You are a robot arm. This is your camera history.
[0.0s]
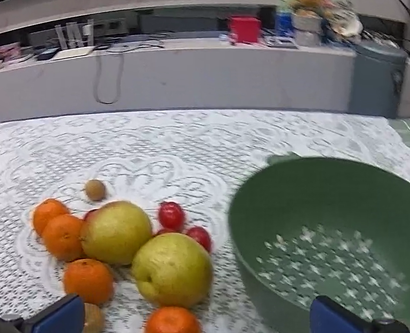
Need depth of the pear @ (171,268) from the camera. Approx. 10.0 inches.
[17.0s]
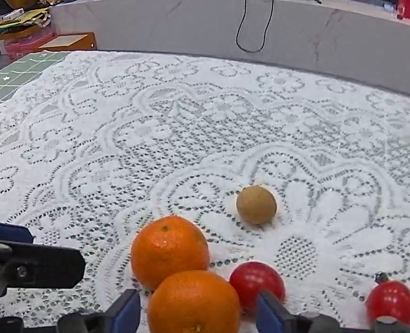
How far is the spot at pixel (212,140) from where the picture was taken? Approx. 13.0 inches.
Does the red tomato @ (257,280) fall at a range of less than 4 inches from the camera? No.
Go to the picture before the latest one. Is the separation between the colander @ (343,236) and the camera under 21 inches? Yes.
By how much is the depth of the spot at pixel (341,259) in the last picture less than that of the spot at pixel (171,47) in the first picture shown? 55.1 inches.
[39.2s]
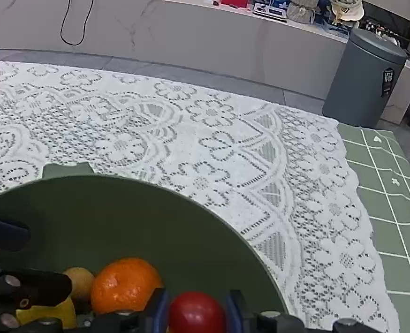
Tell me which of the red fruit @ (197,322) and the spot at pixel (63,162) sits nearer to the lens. The red fruit @ (197,322).
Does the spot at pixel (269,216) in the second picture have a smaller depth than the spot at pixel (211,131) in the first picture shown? Yes.
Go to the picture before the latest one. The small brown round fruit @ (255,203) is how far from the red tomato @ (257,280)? Approx. 2.6 inches.
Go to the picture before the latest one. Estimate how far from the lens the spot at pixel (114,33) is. Approx. 68.8 inches.
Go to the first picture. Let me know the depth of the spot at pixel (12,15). Approx. 67.2 inches.
